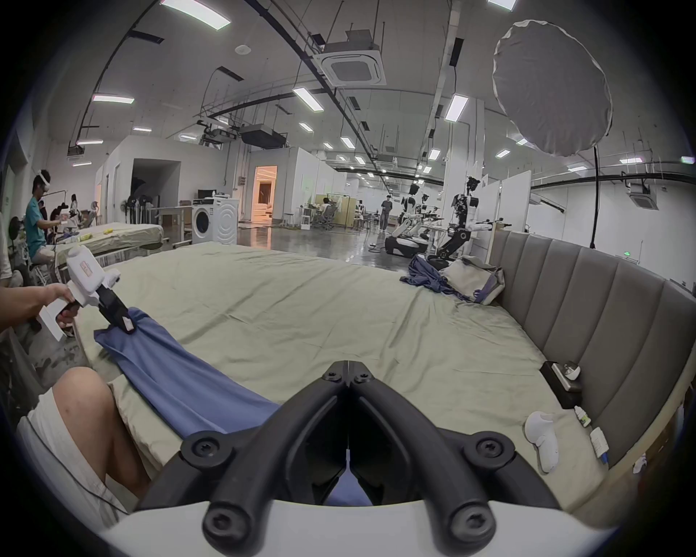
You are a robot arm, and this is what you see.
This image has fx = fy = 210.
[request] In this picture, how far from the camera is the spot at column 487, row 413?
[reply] 26.9 centimeters
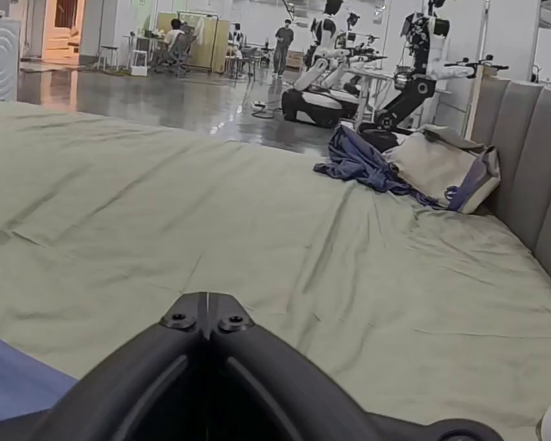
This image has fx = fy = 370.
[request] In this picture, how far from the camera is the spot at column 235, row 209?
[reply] 69.8 centimeters
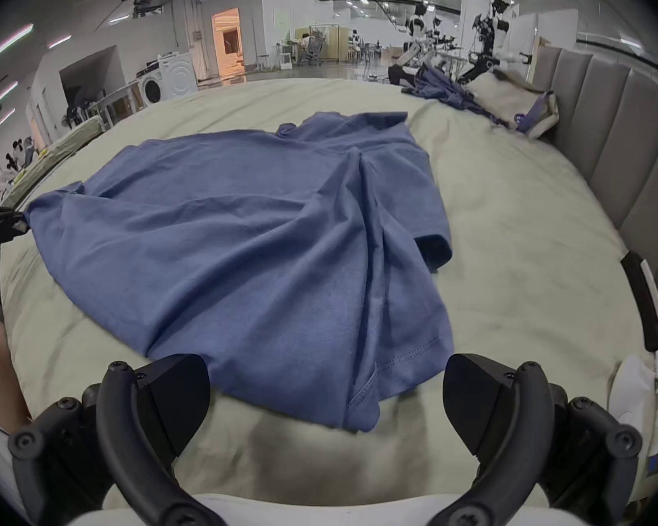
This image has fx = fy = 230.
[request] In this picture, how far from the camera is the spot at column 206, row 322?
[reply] 12.4 centimeters
